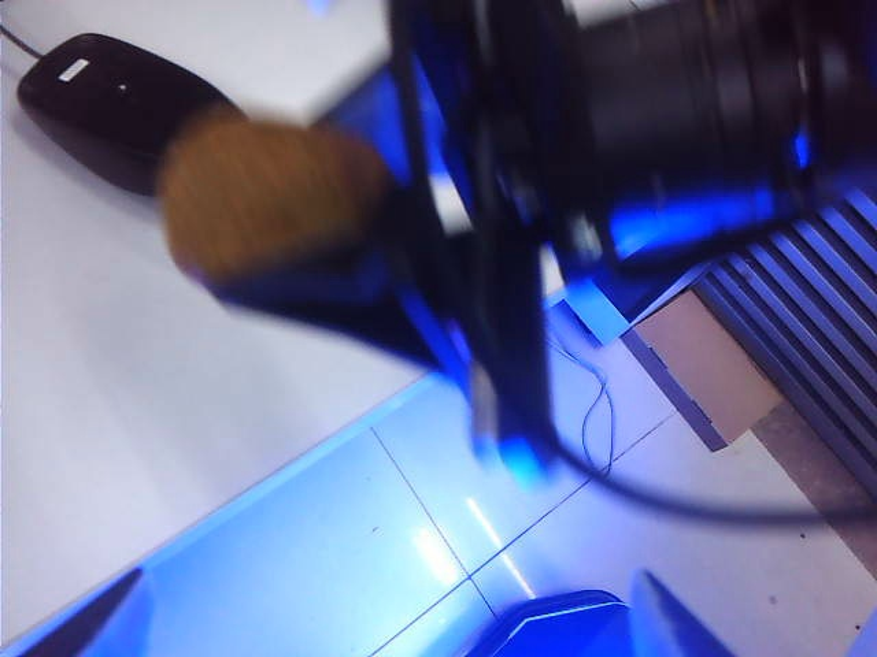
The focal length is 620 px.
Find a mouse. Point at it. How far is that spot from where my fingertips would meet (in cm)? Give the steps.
Where the fingertips would meet: pixel (389, 579), depth ≈ 9.5 cm
Mouse: pixel (111, 101), depth ≈ 27.3 cm
Forward = object depth − fingertip depth = 27.3 − 9.5 = 17.8 cm
Right of the fingertips ≈ -13.8 cm
Down from the fingertips ≈ -13.8 cm
Straight-line distance = √(forward² + right² + down²) = √(17.8² + (-13.8)² + (-13.8)²) = 26.4 cm
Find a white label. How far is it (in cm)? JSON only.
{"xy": [74, 69], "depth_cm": 28.1}
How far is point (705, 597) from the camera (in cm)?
105.0
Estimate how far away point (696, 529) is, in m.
1.095
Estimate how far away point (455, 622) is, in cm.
94.2
